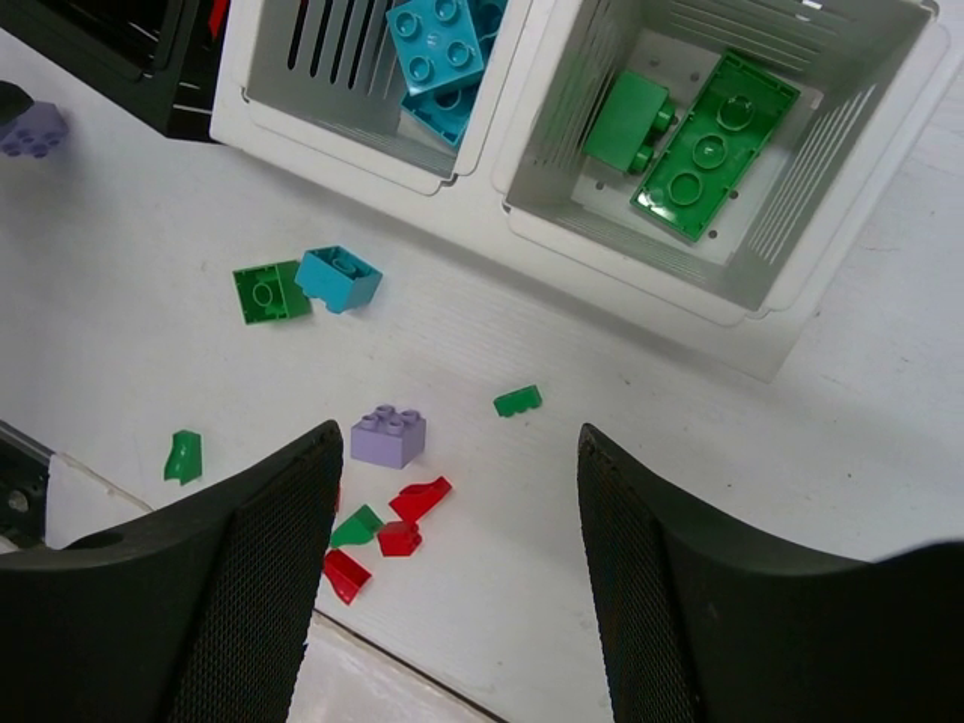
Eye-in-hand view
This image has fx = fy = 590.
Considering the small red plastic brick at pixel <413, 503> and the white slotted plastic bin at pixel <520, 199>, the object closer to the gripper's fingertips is the white slotted plastic bin.
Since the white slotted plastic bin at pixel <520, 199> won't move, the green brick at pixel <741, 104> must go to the left in the image to meet it.
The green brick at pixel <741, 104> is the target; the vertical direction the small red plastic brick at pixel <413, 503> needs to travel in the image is up.
